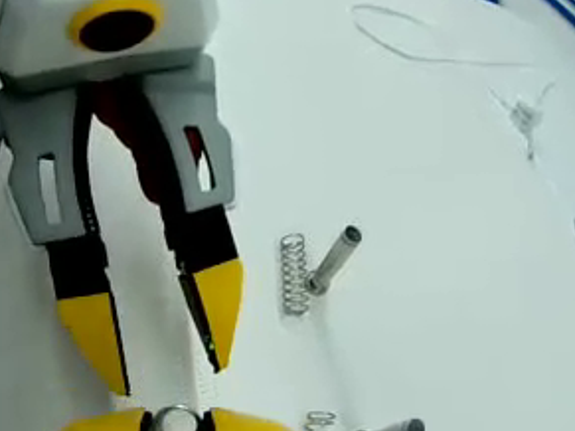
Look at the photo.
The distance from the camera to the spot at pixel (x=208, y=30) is 12.9 cm.
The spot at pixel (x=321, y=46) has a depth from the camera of 46.1 cm.
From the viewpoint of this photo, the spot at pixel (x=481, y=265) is 32.5 cm away.
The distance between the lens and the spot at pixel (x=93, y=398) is 18.5 cm.
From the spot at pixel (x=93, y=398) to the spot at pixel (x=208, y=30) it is 18.4 cm.
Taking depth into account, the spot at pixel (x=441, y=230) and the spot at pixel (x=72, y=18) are 31.2 cm apart.
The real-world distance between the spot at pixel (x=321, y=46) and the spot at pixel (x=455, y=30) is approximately 35.3 cm.
